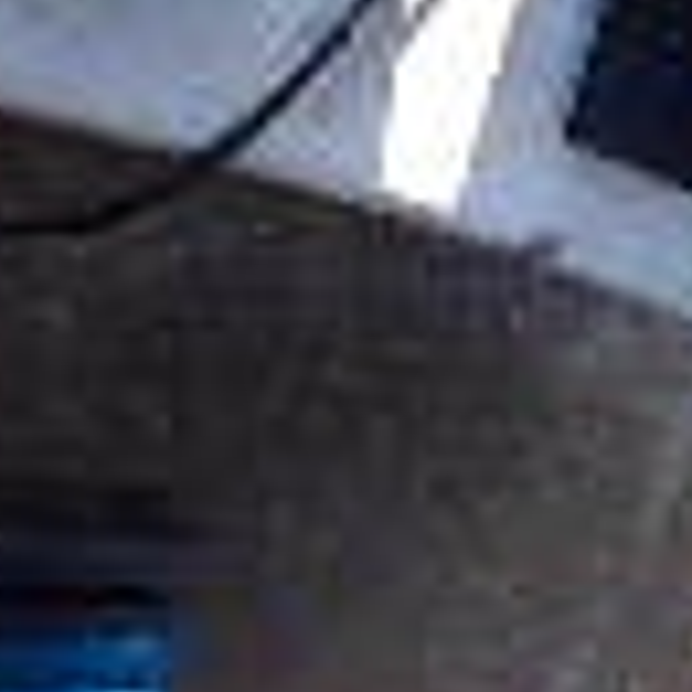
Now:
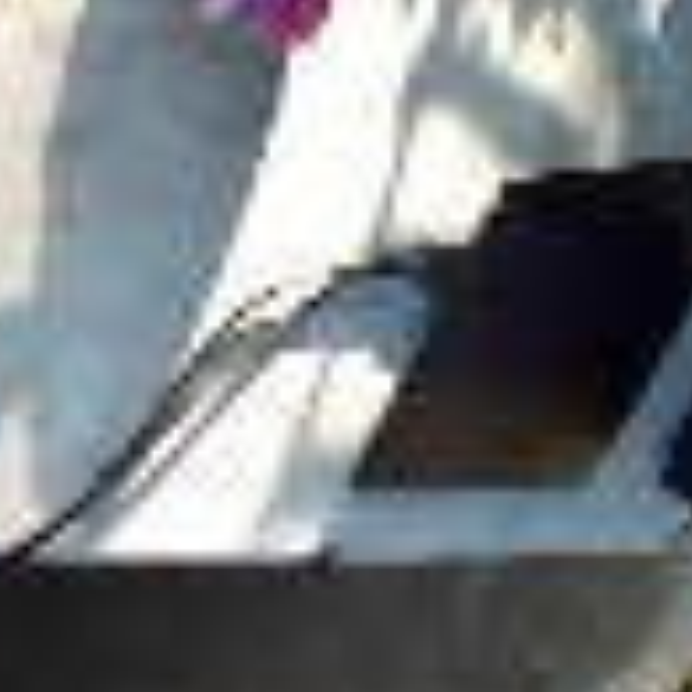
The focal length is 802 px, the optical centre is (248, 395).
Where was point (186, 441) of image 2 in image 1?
[400, 29]
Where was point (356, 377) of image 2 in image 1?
[553, 18]
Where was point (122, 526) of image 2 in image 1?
[338, 122]
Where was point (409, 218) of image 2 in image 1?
out of view
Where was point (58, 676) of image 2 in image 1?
[232, 586]
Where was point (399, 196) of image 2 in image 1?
out of view
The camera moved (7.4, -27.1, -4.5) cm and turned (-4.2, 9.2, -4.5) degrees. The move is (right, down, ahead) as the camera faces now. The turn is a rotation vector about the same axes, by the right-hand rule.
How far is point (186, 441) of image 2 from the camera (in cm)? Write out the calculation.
In image 1: (400, 29)
Lens distortion: too large to triangulate
Estimated depth ≈ 49.1 cm
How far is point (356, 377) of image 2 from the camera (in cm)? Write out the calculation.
In image 1: (553, 18)
Lens distortion: too large to triangulate
Estimated depth ≈ 54.2 cm
